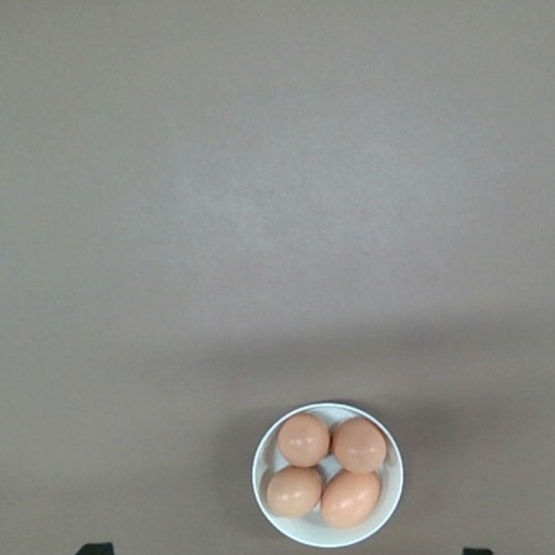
Prompt: Photographed from the same distance, which would take up more pixels in the image, the egg at x=350, y=496 or the bowl at x=306, y=529?
Response: the bowl

Prompt: Is it false that the egg at x=350, y=496 is smaller than the bowl at x=306, y=529 in real life?
Response: no

